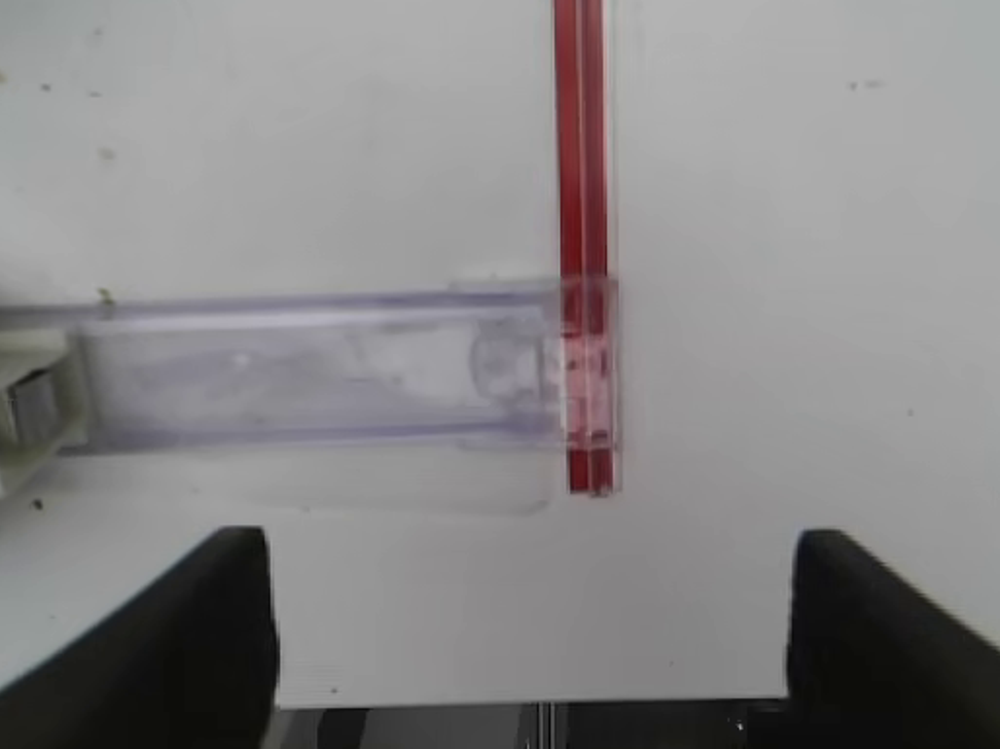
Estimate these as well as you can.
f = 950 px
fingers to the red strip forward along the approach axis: 10 cm
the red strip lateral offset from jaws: 1 cm right
